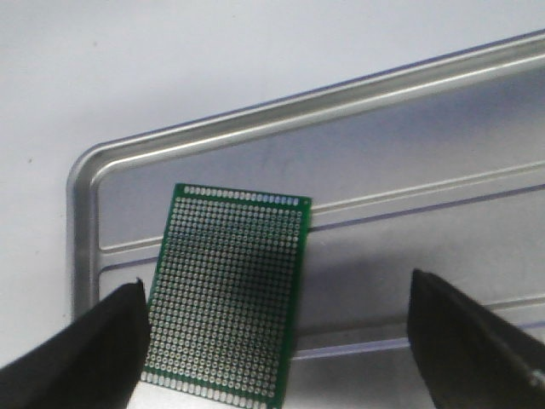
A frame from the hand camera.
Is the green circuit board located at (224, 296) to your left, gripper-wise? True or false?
True.

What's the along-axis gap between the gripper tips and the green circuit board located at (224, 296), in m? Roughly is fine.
About 0.04 m.

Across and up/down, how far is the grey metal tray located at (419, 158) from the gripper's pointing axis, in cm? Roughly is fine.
Right 6 cm, up 3 cm.

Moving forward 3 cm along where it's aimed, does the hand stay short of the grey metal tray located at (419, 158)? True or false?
True.

